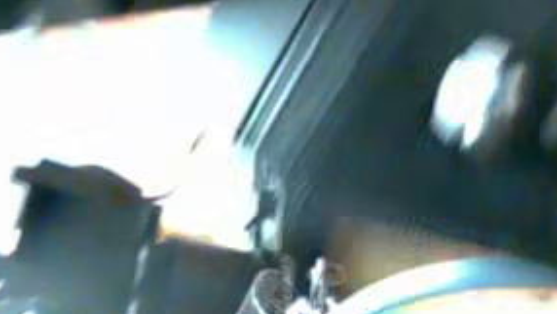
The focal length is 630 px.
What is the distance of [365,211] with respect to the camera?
49 mm

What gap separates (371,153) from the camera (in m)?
0.048

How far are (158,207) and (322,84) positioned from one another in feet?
1.010

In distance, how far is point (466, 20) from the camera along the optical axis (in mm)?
43

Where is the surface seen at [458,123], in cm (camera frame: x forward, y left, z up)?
(4.7, -1.3, 0.3)

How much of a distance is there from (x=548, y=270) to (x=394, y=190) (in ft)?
0.041

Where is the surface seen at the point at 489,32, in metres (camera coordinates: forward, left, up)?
(0.044, -0.015, 0.009)

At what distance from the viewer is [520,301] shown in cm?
21.4

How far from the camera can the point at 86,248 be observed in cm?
31.9

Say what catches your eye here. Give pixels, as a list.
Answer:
- pale cord (448, 285)

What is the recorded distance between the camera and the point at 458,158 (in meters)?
0.048

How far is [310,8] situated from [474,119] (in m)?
0.015

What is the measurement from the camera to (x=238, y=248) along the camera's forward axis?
0.383 m

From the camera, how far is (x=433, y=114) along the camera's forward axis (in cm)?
4.7
